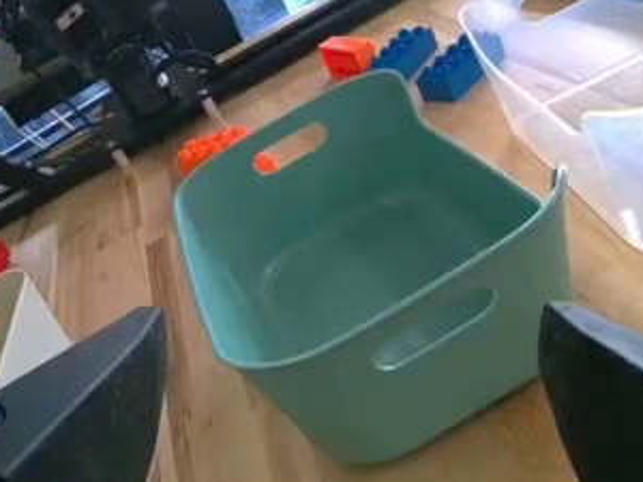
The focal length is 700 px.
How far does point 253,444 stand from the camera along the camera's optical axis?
0.327 meters

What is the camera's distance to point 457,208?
15.09 inches

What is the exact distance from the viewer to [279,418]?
33.3 cm

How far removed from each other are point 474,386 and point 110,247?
0.379 metres

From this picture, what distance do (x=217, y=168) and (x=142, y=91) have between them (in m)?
0.349

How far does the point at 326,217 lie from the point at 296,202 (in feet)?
0.072

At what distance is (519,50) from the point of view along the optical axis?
0.522 meters

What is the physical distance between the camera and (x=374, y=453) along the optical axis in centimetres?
27.5

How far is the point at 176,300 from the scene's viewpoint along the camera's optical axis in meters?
0.456

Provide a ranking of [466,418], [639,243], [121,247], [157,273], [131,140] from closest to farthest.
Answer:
[466,418]
[639,243]
[157,273]
[121,247]
[131,140]

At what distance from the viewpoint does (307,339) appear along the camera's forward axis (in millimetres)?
367

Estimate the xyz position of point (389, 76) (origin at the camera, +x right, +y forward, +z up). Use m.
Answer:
(0.037, 0.391, 0.093)

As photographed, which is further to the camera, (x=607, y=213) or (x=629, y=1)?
(x=629, y=1)

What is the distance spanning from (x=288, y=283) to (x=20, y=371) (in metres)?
0.153

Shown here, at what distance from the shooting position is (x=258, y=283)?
41.6cm

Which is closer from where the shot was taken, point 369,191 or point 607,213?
point 607,213

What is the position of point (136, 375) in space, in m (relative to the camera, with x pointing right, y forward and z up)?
(-0.024, 0.090, -0.018)

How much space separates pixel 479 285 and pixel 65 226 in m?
0.502

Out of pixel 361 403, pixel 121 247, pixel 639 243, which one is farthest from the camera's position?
pixel 121 247

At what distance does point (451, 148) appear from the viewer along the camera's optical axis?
35.8 cm

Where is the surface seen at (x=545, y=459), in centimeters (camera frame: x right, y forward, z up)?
(8.2, 26.1, -8.0)

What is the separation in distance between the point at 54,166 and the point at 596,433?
72.9cm

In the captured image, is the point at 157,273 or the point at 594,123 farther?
the point at 157,273
